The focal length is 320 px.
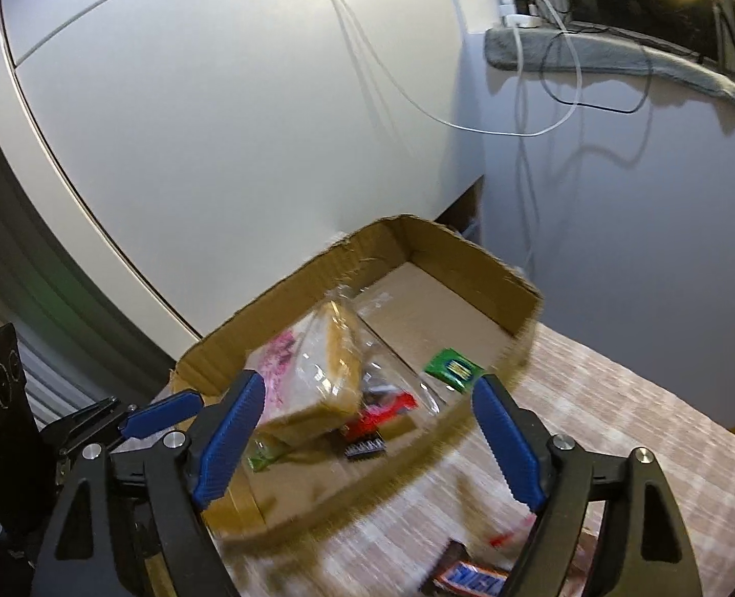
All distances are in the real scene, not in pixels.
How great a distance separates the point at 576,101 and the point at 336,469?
60.2cm

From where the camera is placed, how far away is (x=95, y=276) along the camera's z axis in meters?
0.218

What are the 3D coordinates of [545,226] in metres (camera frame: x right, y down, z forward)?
(0.390, -0.156, 0.598)

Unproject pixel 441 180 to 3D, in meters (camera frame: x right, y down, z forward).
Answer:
(0.137, -0.215, 0.540)

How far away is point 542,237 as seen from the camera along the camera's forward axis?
0.625 metres

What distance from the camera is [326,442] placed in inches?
8.57

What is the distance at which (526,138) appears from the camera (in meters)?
0.496

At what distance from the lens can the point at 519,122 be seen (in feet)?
1.565

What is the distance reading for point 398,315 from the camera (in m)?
0.277

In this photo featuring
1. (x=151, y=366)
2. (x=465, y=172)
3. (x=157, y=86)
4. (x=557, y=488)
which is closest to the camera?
(x=557, y=488)

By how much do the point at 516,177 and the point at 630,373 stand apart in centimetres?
51.8

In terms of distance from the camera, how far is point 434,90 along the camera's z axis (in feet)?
1.403

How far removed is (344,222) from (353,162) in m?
0.084

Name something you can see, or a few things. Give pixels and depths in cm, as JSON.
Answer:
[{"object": "green packet", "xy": [454, 372], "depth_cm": 21.9}, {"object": "box", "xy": [446, 231], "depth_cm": 24.1}, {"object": "bread", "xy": [322, 379], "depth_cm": 18.4}]

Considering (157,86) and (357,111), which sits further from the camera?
(357,111)

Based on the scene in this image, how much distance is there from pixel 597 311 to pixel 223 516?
80.3cm

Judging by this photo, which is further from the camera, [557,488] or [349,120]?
[349,120]

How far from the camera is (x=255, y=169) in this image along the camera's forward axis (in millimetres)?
307
